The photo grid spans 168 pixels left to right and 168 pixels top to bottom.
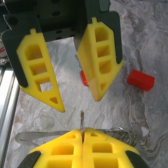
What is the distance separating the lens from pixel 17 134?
10.90 inches

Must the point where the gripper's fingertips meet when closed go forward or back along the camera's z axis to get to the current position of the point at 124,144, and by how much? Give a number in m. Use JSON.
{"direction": "back", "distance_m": 0.023}

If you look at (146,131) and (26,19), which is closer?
(26,19)

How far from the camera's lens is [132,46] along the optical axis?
43.7cm

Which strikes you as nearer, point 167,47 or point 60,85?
point 60,85

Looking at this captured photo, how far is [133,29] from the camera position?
1.572 ft

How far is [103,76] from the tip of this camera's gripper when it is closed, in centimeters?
4.8

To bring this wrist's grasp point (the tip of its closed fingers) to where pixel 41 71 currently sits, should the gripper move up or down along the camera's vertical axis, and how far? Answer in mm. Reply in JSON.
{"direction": "up", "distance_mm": 45}

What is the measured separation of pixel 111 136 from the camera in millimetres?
297

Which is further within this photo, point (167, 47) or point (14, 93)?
point (167, 47)

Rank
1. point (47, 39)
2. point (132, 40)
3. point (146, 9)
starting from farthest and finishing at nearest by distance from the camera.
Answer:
point (146, 9) → point (132, 40) → point (47, 39)

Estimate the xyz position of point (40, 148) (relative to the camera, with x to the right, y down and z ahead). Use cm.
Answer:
(-2.1, 3.2, 6.6)

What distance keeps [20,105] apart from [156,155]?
31.5cm

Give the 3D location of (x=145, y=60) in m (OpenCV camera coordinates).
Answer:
(0.186, -0.069, 0.415)

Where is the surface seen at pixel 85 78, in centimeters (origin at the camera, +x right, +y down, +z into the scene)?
(0.3, -1.4, 35.5)

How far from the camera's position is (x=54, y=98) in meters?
0.105

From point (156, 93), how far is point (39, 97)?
0.347 meters

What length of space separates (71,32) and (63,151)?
4.49 inches

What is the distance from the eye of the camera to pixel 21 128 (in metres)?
0.283

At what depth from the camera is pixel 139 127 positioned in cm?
31.5

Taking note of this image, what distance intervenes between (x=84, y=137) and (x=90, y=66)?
0.198 feet

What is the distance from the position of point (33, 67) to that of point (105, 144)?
0.225 feet

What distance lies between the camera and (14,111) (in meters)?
0.299

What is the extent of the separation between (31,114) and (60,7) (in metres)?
0.254

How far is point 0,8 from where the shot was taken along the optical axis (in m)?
0.099

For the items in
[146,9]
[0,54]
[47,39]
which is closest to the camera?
[47,39]

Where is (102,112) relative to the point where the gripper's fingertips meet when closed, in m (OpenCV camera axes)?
(0.045, 0.032, 0.228)
